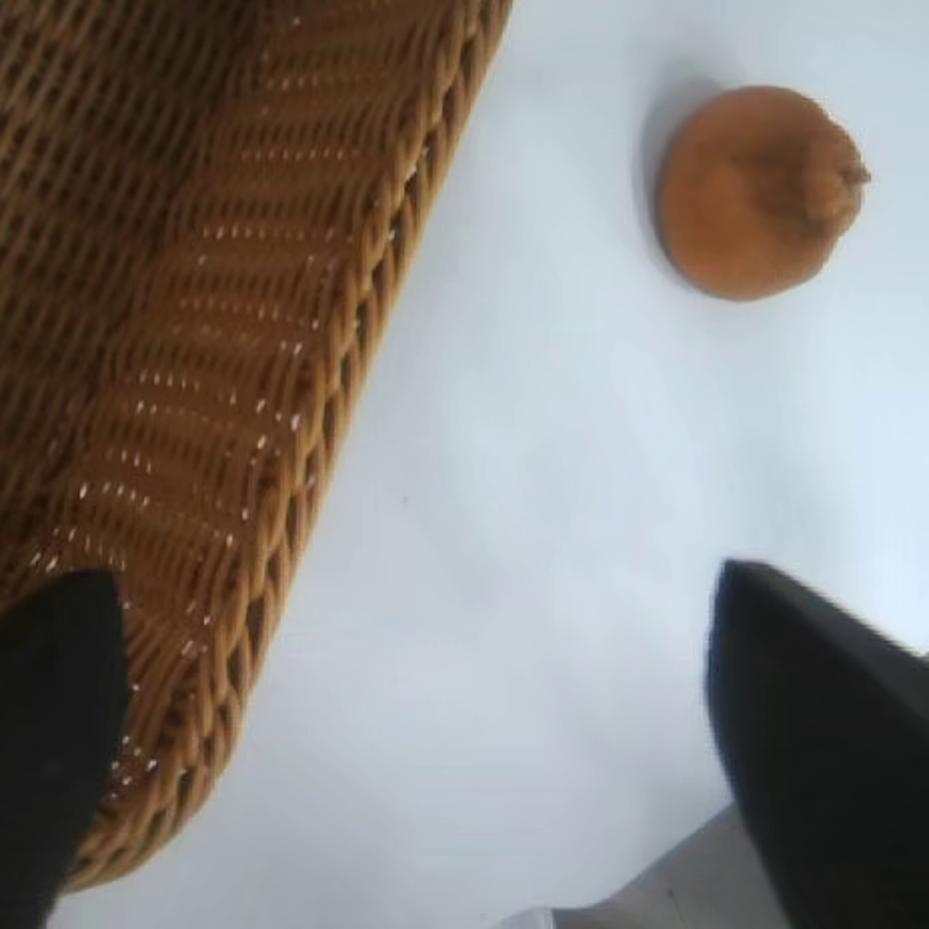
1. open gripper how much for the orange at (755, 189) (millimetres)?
About 81 mm across.
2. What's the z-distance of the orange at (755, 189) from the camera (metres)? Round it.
It's about 0.42 m away.
